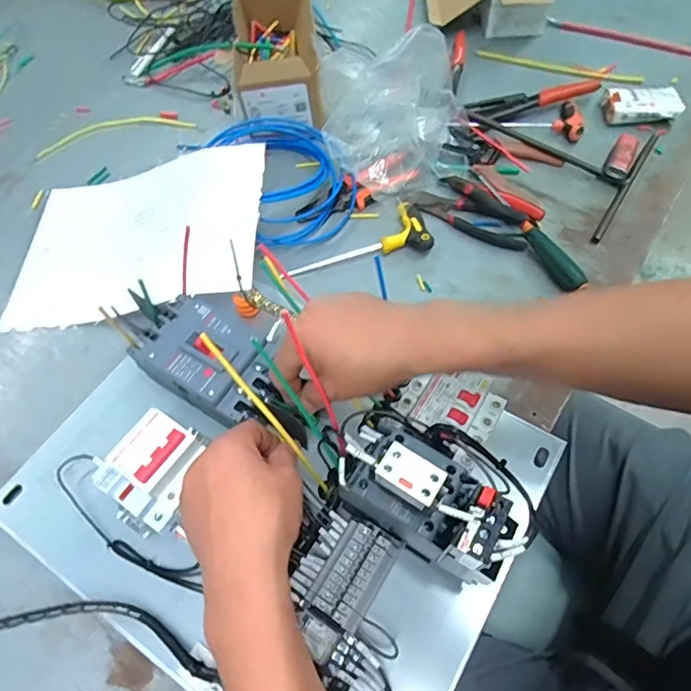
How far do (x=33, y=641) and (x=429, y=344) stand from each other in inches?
15.46

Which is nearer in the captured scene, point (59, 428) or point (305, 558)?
point (305, 558)

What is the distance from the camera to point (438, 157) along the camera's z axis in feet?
2.070

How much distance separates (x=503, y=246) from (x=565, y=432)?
0.740 feet

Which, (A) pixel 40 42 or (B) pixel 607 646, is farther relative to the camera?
(A) pixel 40 42

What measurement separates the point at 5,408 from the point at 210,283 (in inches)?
9.42

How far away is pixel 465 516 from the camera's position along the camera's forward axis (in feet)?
1.039

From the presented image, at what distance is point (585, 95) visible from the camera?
684 millimetres

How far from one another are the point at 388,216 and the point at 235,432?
34.8 cm

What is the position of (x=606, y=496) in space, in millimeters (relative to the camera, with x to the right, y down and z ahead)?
(288, 167, 562)

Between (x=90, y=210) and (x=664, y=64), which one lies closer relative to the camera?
(x=90, y=210)

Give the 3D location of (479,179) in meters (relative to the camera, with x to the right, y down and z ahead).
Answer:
(0.161, -0.200, 0.611)

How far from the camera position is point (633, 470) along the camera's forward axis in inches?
21.10

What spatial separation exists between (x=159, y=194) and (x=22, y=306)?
196 millimetres

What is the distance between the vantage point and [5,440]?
492 millimetres

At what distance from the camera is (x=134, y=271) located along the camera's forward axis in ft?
1.822

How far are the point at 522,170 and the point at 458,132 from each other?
96mm

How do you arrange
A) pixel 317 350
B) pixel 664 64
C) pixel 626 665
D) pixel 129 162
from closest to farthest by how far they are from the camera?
pixel 317 350
pixel 626 665
pixel 129 162
pixel 664 64

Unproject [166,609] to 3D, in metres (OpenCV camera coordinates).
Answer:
(-0.141, 0.209, 0.402)

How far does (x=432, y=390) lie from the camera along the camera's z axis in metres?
0.411

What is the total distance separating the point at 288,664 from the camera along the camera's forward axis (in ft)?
0.896

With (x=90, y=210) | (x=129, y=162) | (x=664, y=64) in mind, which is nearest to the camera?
(x=90, y=210)

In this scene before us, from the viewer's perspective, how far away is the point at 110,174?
672 millimetres
